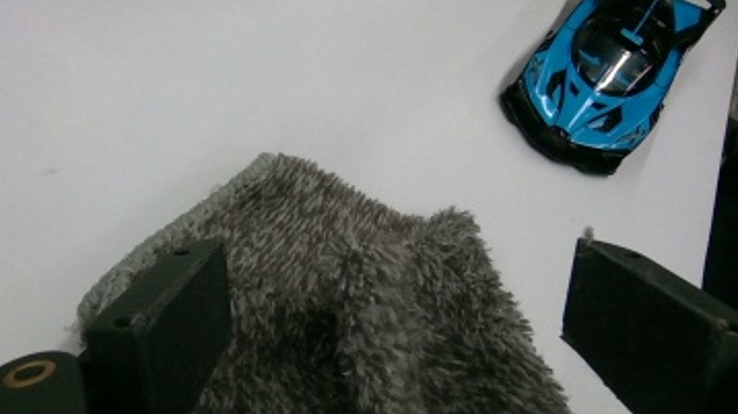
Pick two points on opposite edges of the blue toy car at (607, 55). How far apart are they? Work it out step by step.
Real size: about 6.1 cm
Edge pixels: (565, 22), (662, 99)
Apparent size = sqrt((662 - 565)^2 + (99 - 22)^2) = 124 px
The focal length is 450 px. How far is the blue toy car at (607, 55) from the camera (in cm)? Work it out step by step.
Depth = focal length * real size / apparent size = 450 * 6.1 / 124 = 22.1 cm
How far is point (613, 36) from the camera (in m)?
0.225
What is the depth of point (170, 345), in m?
0.069
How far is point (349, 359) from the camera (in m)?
0.097
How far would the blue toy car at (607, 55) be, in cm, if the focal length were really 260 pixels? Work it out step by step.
Depth = focal length * real size / apparent size = 260 * 6.1 / 124 = 12.8 cm
